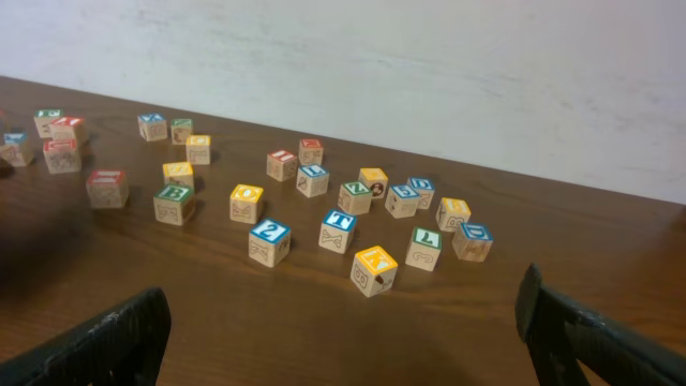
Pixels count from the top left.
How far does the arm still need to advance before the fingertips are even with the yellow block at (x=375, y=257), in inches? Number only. 7.5
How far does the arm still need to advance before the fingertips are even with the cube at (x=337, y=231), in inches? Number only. 9.1
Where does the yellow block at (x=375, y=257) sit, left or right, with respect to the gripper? right
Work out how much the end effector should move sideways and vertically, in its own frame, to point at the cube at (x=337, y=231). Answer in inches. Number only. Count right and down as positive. (-0.2, 4.3)
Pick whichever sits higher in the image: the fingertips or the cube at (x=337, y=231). the cube at (x=337, y=231)
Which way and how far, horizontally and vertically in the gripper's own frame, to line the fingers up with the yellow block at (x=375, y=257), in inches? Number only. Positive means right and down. (1.2, 4.5)
